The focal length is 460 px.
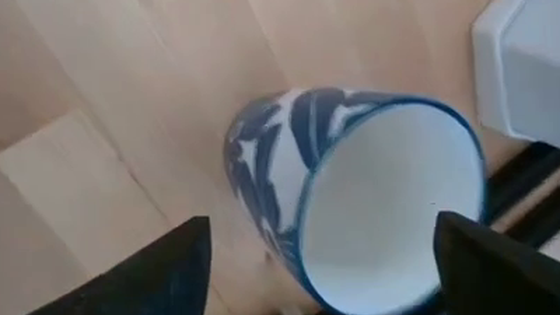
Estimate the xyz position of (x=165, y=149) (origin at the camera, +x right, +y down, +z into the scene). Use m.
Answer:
(-0.058, -0.004, 0.230)

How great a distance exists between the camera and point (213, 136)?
240 millimetres

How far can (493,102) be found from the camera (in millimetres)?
312

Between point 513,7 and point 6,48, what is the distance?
28.1cm

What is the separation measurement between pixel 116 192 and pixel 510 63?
0.813 ft

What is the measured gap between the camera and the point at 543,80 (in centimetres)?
27.0

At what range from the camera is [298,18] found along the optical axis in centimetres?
24.6

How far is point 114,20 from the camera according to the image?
208 millimetres

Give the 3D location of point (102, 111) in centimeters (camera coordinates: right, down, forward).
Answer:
(-8.4, -2.2, 21.4)

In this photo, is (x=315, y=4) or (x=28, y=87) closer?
(x=28, y=87)

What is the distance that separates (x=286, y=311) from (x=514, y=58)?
21.4 cm

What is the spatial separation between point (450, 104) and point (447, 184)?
6.07 inches

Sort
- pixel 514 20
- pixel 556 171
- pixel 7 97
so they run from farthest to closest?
pixel 556 171 → pixel 514 20 → pixel 7 97

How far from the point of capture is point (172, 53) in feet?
0.728

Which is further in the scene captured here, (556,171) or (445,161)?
(556,171)

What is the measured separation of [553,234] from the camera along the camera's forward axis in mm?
341

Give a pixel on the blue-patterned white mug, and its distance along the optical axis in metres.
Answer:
(356, 199), 0.153 metres

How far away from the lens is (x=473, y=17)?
29.7 centimetres
